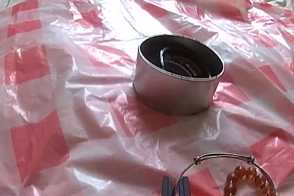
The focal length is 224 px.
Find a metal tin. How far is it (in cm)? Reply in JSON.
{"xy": [178, 83], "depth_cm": 21.1}
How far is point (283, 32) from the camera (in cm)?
44.9
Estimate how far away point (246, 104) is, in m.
0.27
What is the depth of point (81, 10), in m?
0.33
